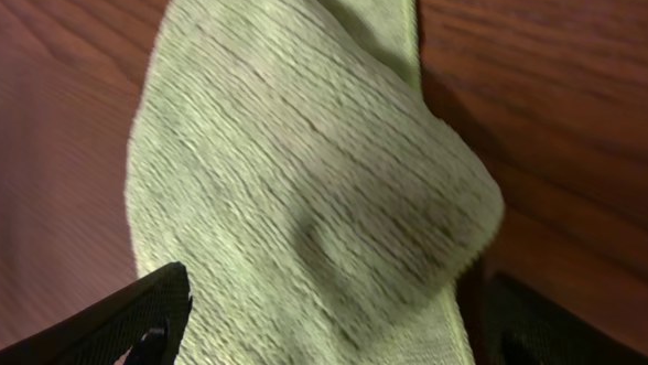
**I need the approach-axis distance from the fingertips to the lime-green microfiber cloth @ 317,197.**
3.6 centimeters

